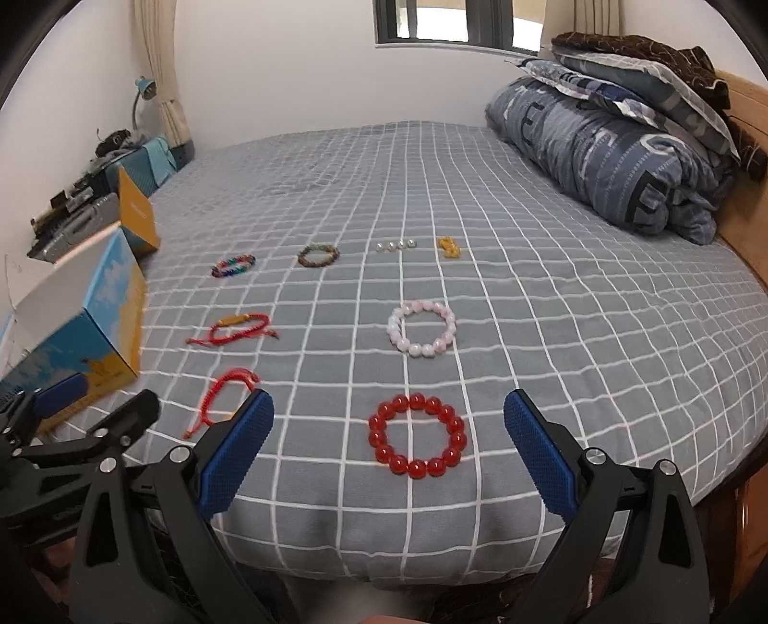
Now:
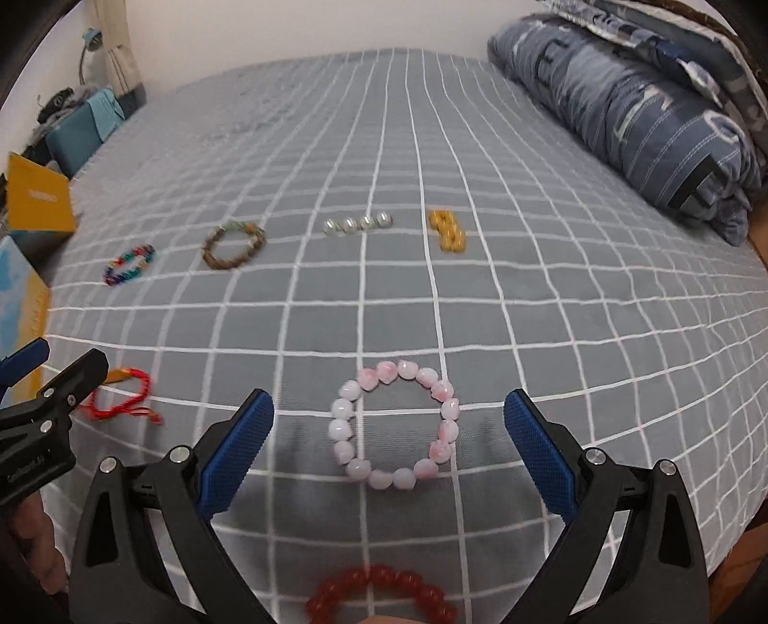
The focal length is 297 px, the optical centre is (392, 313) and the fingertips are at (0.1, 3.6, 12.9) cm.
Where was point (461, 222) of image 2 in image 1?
[457, 243]
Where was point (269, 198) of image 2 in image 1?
[336, 233]
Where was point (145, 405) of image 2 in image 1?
[264, 331]
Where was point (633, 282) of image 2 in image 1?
[576, 268]
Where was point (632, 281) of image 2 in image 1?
[575, 267]
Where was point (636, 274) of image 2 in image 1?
[578, 263]
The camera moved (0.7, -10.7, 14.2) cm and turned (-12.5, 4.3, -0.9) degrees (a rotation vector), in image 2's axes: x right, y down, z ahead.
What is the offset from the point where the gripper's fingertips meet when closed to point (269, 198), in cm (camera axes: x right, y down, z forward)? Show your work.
In image 1: (336, 233)
Lens distortion: too large to triangulate
Depth ≈ 27.0 cm
Right of the camera ≈ -12.6 cm
Down from the camera ≈ -11.7 cm
Offset = (right, down, depth) - fingertips = (-12.6, -11.7, 27.0) - (0.1, 3.6, 12.9) = (-12.7, -15.3, 14.1) cm
Would the fingertips close on that exact spot? no
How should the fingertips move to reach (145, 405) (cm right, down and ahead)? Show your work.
In image 1: (264, 331)
Lens distortion: too large to triangulate
Depth ≈ 13.9 cm
Right of the camera ≈ -16.5 cm
Down from the camera ≈ 6.2 cm
Offset = (right, down, depth) - fingertips = (-16.5, 6.2, 13.9) - (0.1, 3.6, 12.9) = (-16.6, 2.6, 1.0) cm
Would the fingertips close on that exact spot? no
